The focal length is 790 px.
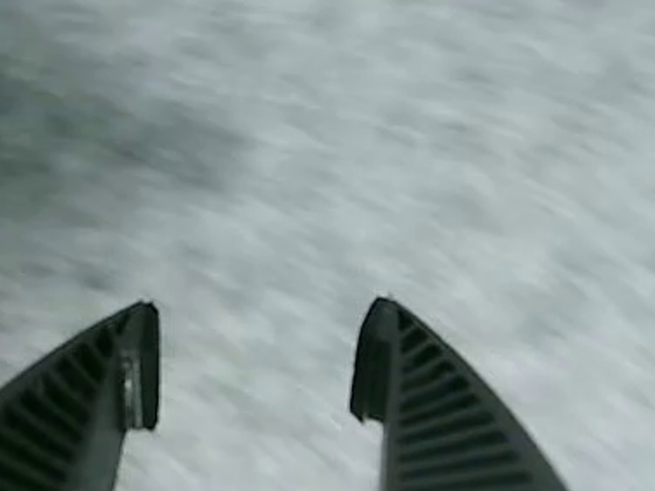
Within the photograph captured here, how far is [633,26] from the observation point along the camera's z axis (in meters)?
0.17

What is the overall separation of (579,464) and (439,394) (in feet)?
0.30

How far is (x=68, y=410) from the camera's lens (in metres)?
0.10

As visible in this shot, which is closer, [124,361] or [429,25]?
[124,361]

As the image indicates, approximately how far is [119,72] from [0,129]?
0.03m

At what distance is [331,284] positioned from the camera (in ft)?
0.57

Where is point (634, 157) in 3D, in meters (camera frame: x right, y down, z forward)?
(0.065, -0.019, 0.179)

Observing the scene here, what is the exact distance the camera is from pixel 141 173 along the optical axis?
163 millimetres

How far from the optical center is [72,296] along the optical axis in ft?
0.54

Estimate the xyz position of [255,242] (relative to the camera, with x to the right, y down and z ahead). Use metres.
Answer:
(-0.015, 0.000, 0.169)

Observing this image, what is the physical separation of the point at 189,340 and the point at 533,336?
0.07m

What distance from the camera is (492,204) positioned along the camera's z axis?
17.6 centimetres

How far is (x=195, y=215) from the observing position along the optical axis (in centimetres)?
16.6

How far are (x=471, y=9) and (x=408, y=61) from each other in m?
0.02

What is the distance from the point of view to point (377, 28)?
167mm

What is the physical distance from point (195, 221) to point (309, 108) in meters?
0.03

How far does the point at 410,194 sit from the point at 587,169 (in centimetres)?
3.9

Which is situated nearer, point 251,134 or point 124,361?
point 124,361

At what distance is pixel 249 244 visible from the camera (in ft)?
0.55

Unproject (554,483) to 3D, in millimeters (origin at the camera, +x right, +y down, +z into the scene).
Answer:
(24, 25, 92)
